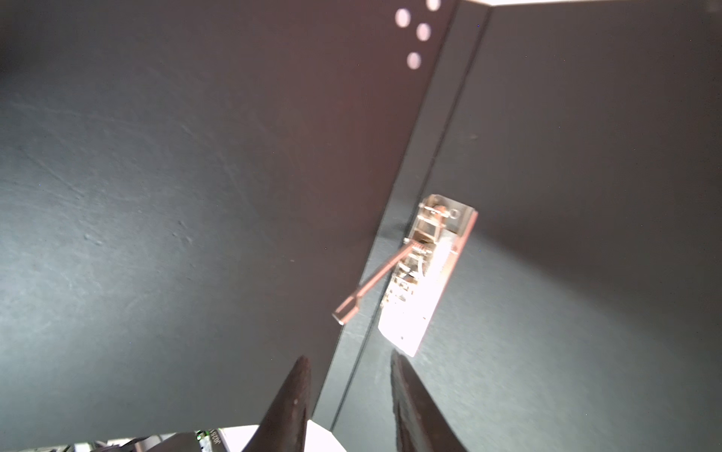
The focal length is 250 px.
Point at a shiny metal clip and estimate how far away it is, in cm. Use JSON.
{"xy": [422, 274], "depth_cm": 16.4}
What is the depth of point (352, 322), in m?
0.199
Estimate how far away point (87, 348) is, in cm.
11.7
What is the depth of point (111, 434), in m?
0.135
